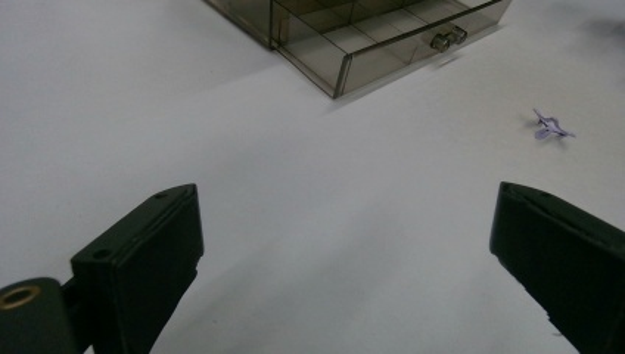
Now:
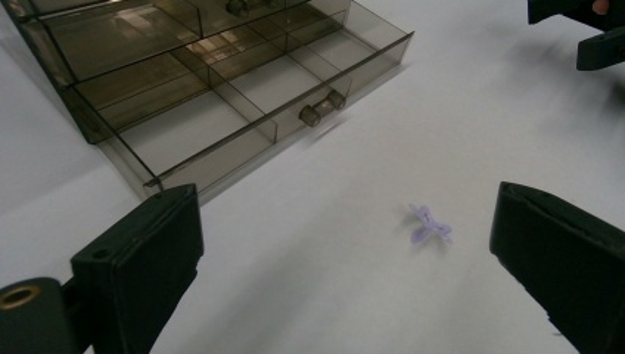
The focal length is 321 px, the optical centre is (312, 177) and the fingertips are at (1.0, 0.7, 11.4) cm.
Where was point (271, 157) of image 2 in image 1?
[405, 74]
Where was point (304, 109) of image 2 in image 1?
[436, 37]
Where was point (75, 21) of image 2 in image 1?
out of view
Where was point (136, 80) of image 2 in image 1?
[302, 5]
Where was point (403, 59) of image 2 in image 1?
[500, 20]
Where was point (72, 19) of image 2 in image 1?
out of view
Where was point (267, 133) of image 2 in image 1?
[401, 56]
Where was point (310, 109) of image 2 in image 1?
[441, 37]
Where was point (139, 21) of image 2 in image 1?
out of view
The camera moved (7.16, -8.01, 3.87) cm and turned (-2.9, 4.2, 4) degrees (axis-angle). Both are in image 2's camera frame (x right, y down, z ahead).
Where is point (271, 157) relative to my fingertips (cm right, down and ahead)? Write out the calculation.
In image 1: (405, 74)
Lens distortion: small
With the camera's turn undone = (405, 74) rotated by (2.9, -4.2, -4) degrees = (374, 52)
Disparity in y = 52 - 157 = -105 px
Pixels from centre = 52 - 177 = -125 px
Depth = (focal length * move down - pixels from centre * move ahead) / disparity = (321 * (-8.01) - (-125) * 3.87) / (-105) = (-2571.21 - (-483.75)) / (-105) = -2087.46 / (-105) = 19.9 cm
Right of the camera = (x - centre x) * depth / focal length = (271 - 312) * 19.9 / 321 = -2.5 cm
Down from the camera = (y - centre y) * depth / focal length = (157 - 177) * 19.9 / 321 = -1.2 cm
From the fingertips = (right, down, depth) - fingertips = (-2.5, -1.2, 19.9) - (1.0, 0.7, 11.4) = (-3.5, -1.9, 8.5) cm
Is that point where the fingertips would close? no
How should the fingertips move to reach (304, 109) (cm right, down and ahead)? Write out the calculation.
In image 1: (436, 37)
Lens distortion: small
With the camera's turn undone = (436, 37) rotated by (2.9, -4.2, -4) degrees = (402, 13)
Disparity in x = 402 - 304 = 98 px
Pixels from centre = 402 - 312 = 90 px
Depth = (focal length * move right - pixels from centre * move ahead) / disparity = (321 * 7.16 - 90 * 3.87) / 98 = (2298.36 - 348.3) / 98 = 1950.06 / 98 = 19.9 cm
Right of the camera = (x - centre x) * depth / focal length = (304 - 312) * 19.9 / 321 = -0.5 cm
Down from the camera = (y - centre y) * depth / focal length = (109 - 177) * 19.9 / 321 = -4.2 cm
From the fingertips = (right, down, depth) - fingertips = (-0.5, -4.2, 19.9) - (1.0, 0.7, 11.4) = (-1.5, -4.9, 8.5) cm
Is that point where the fingertips would close? no
